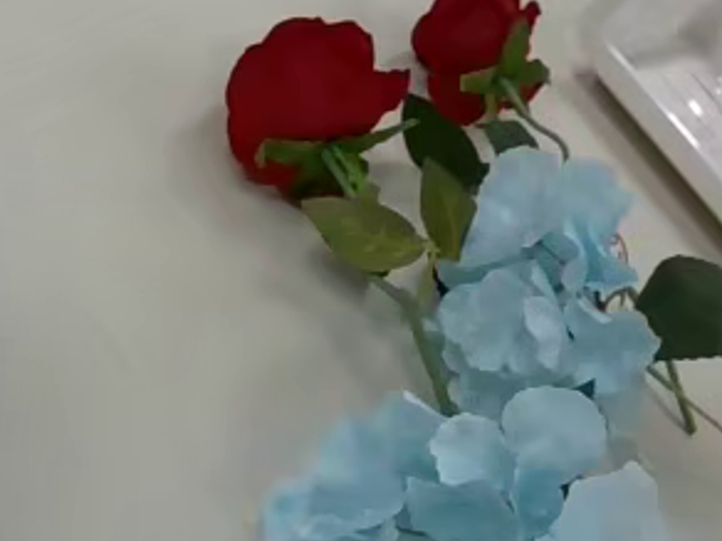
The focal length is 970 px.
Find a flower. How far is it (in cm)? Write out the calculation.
Location: (293, 77)
Endpoints: (233, 150), (370, 40)
Span in the image = sqrt((370 - 233)**2 + (150 - 40)**2) = 176 px
Physical span ~ 8.6 cm
Depth = focal length * physical span / span in the image = 970 * 8.6 / 176 = 47.4 cm
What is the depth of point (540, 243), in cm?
33.9
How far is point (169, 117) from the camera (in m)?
0.470
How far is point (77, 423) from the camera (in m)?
0.353
